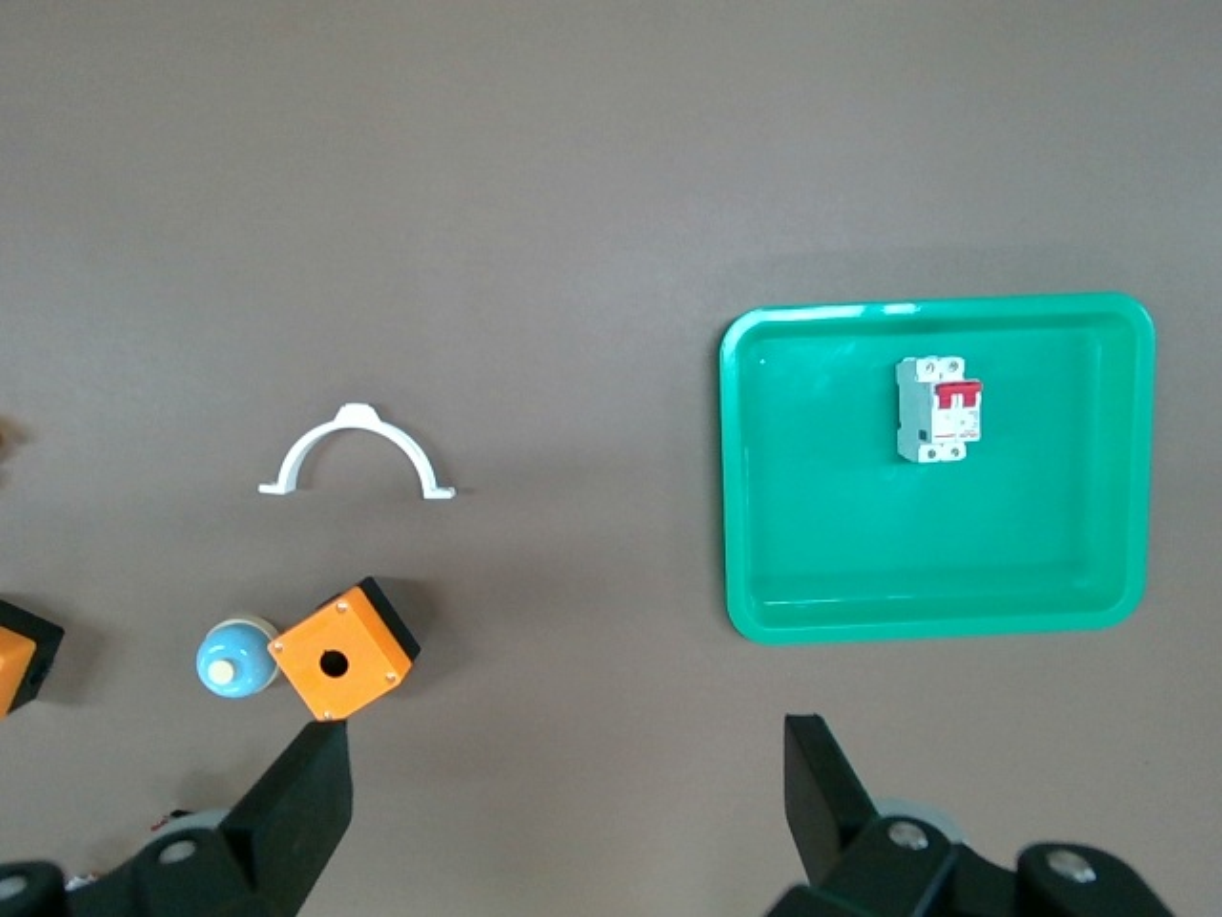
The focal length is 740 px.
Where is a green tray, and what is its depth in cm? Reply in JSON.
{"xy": [854, 543], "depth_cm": 60.3}
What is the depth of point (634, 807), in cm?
63.2
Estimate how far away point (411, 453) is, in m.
0.58
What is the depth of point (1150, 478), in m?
0.60
